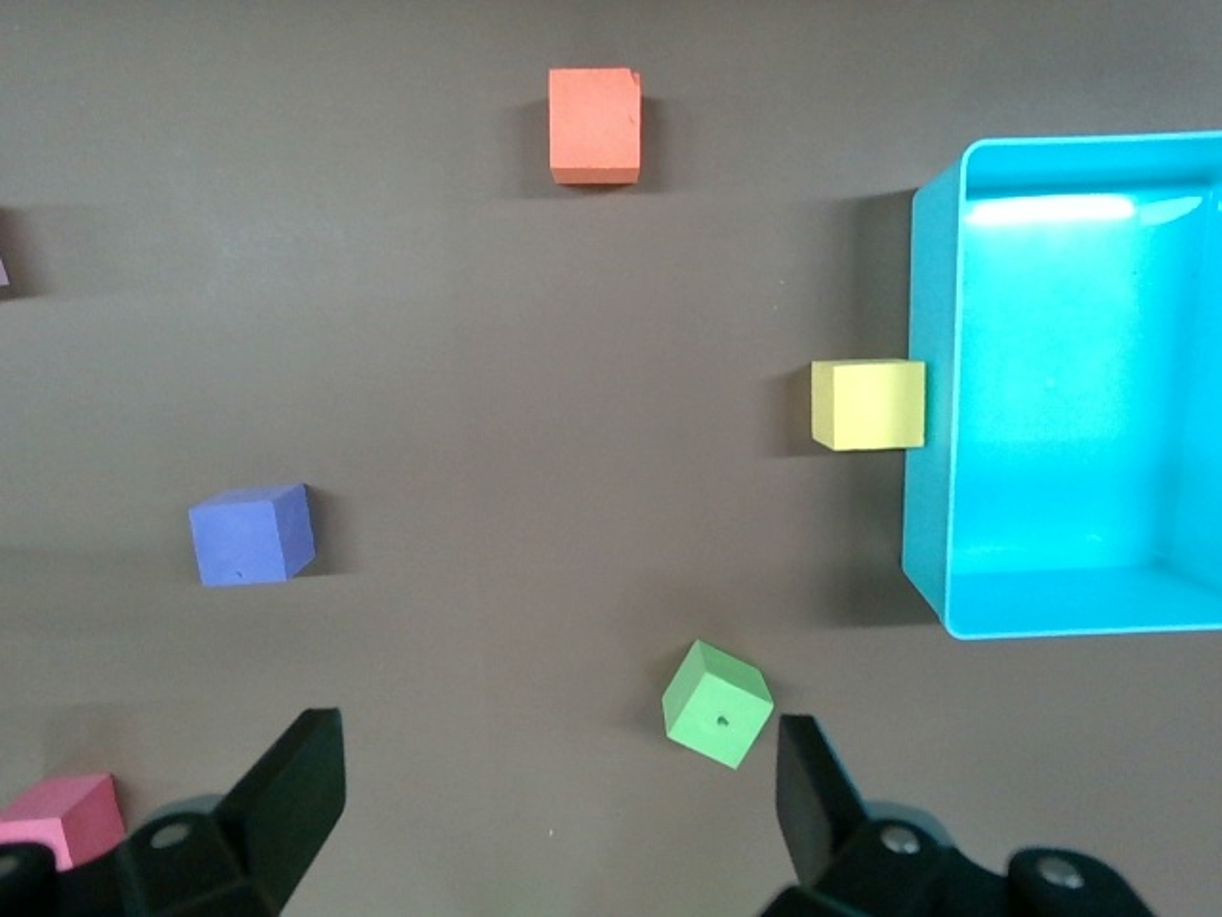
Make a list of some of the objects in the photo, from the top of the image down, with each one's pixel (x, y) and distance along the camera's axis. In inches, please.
1. orange cube: [594, 113], 18.8 in
2. blue plastic bin: [1066, 293], 22.0 in
3. yellow block: [863, 404], 20.2 in
4. blue cube: [243, 535], 20.7 in
5. green cube: [716, 705], 21.8 in
6. pink cube: [79, 818], 22.9 in

